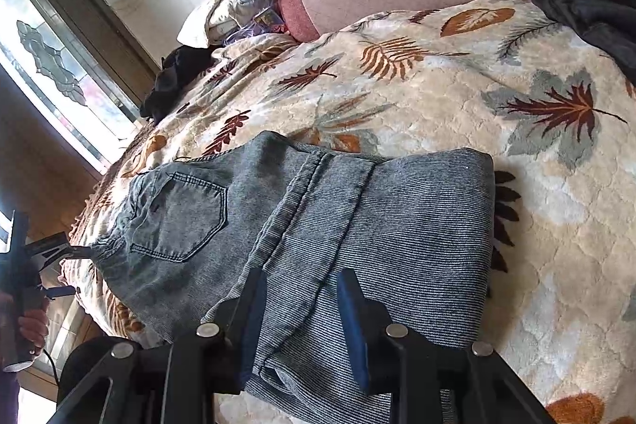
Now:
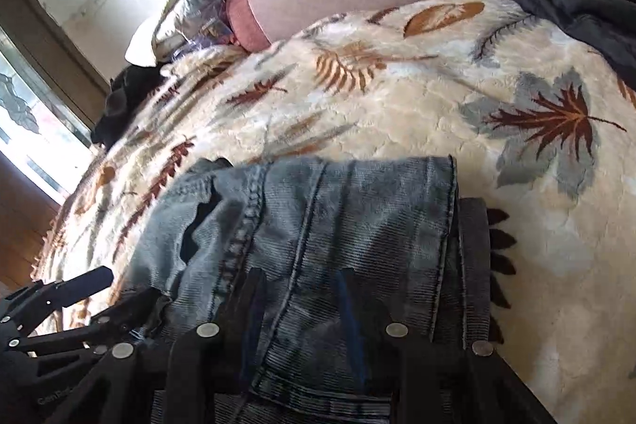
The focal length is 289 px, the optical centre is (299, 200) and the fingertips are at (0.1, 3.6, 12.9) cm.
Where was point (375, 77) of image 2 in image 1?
[414, 67]
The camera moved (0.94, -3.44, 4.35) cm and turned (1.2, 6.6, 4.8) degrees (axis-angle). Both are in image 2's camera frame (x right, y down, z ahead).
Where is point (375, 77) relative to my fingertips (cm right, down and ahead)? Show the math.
Match in image 1: (414, 67)
Lens distortion: too large to triangulate
Depth: about 26.9 cm
Right of the camera: about 7.9 cm
Down from the camera: about -12.6 cm
Offset = (right, down, depth) - fingertips = (7.9, -12.6, 26.9) - (0.1, 3.6, 12.9) = (7.8, -16.2, 14.0) cm
Between the fingers? no
